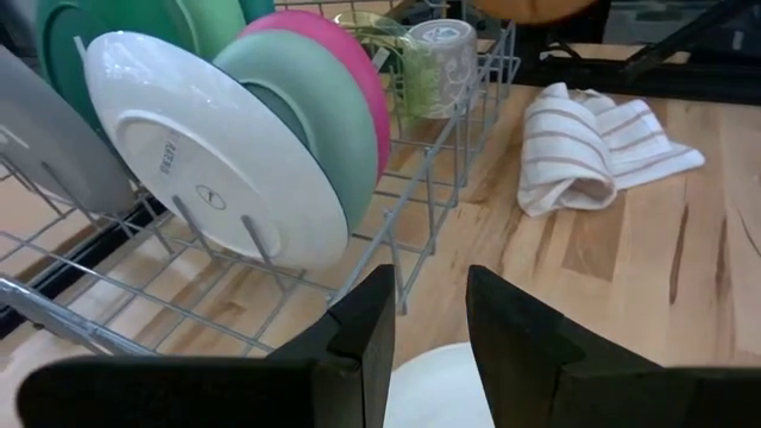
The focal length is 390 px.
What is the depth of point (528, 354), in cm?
6.7
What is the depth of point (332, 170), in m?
0.282
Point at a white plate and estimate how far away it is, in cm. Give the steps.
Pixel: (209, 149)
Edge pixels: (88, 46), (337, 260)
Apparent size = √((337 − 88)² + (260 − 46)²) = 328 px
Real size ≈ 21.5 cm
Depth = focal length × real size ÷ apparent size = 390 × 21.5 ÷ 328 = 25.6 cm
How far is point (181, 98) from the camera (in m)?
0.222
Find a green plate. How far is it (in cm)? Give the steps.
Pixel: (274, 58)
Edge pixels: (254, 34), (375, 180)
Apparent size = √((375 − 254)² + (180 − 34)²) = 190 px
Real size ≈ 14.0 cm
Depth = focal length × real size ÷ apparent size = 390 × 14.0 ÷ 190 = 28.7 cm
